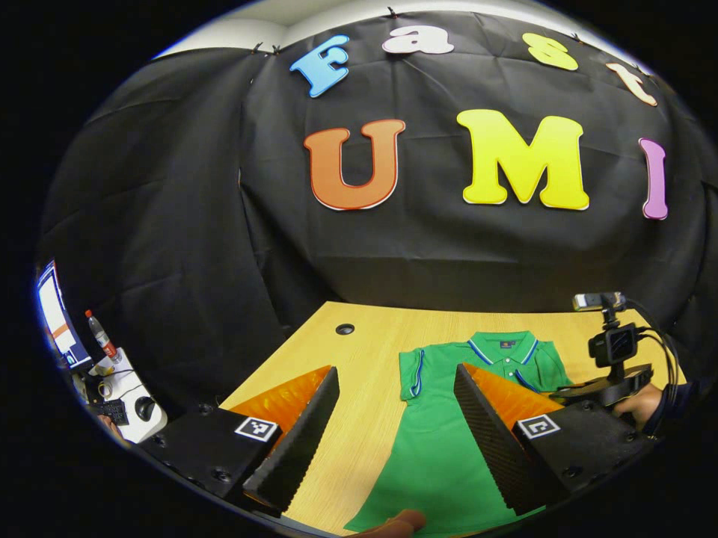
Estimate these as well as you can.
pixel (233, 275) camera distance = 72.3 cm.
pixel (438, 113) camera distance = 47.8 cm.
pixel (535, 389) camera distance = 31.2 cm.
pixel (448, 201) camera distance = 54.3 cm.
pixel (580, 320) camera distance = 44.9 cm.
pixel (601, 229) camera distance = 37.3 cm.
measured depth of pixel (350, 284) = 75.0 cm.
